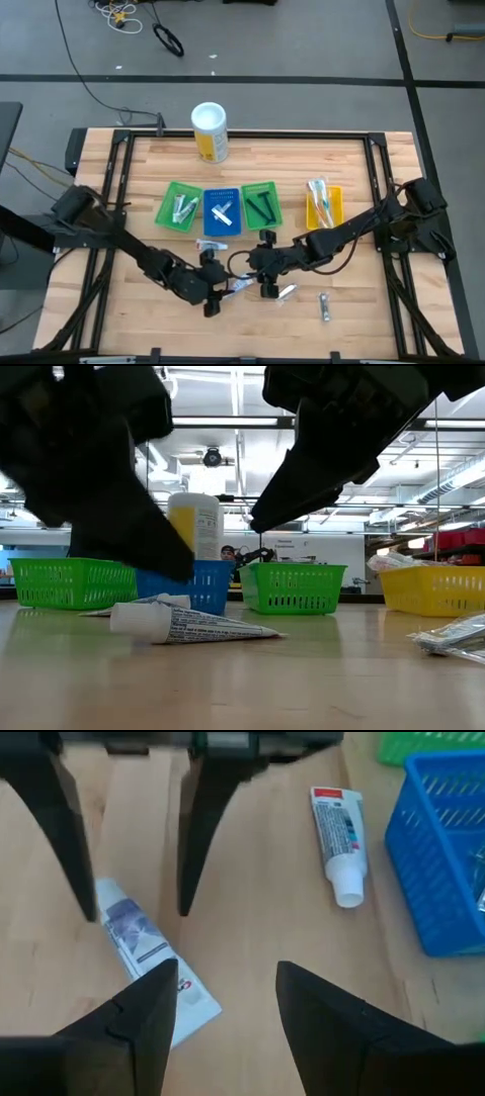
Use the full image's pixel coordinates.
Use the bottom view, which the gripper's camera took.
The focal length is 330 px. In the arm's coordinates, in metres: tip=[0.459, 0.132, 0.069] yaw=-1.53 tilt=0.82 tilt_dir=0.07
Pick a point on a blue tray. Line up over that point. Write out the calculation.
Blue tray: pixel (452, 853)
Going straight down, the gripper lands at: (227, 1013)
Error right in the image: about 0.106 m
Error up in the image: about 0.063 m
Image right, in the arm's axes = (cos(yaw), sin(yaw)) = (cos(-1.53), sin(-1.53)) = (0.041, -0.999)
Image up, in the arm's axes = (-sin(yaw), cos(yaw)) = (0.999, 0.041)
Move = error right * image right + error up * image up = 0.106 * (0.041, -0.999) + 0.063 * (0.999, 0.041) = (0.067, -0.103) m
New position = tip + move = (0.459, 0.132) + (0.067, -0.103) = (0.526, 0.029) m
Length of the move = sqrt(0.067^2 + (-0.103)^2) = 0.123 m
Lined up before the move (within 0.02 m)? 0.123 >= 0.02, so no
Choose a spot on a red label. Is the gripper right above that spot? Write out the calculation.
Red label: pixel (327, 793)
Going straight down, the gripper lands at: (227, 1013)
Error right in the image: about 0.078 m
Error up in the image: about 0.157 m
Image right, in the arm's axes = (cos(yaw), sin(yaw)) = (cos(-1.53), sin(-1.53)) = (0.041, -0.999)
Image up, in the arm's axes = (-sin(yaw), cos(yaw)) = (0.999, 0.041)
Move = error right * image right + error up * image up = 0.078 * (0.041, -0.999) + 0.157 * (0.999, 0.041) = (0.160, -0.071) m
New position = tip + move = (0.459, 0.132) + (0.160, -0.071) = (0.619, 0.061) m
Length of the move = sqrt(0.160^2 + (-0.071)^2) = 0.175 m
Lined up (within 0.02 m)? 0.175 >= 0.02, so no
